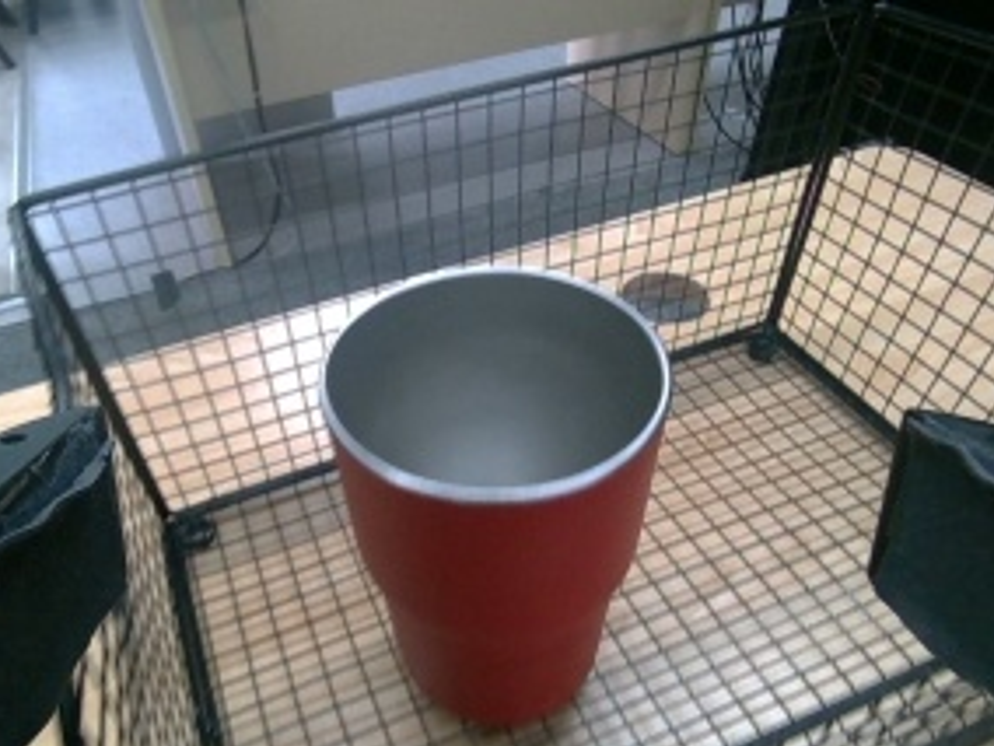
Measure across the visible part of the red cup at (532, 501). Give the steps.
Real span ≈ 7.4 cm
Endpoints: (337, 458), (638, 525)
Span in the image = sqrt((638 - 337)^2 + (525 - 458)^2) = 308 px
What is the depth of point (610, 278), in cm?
44.8
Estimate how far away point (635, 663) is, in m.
0.278
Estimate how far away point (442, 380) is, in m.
0.232
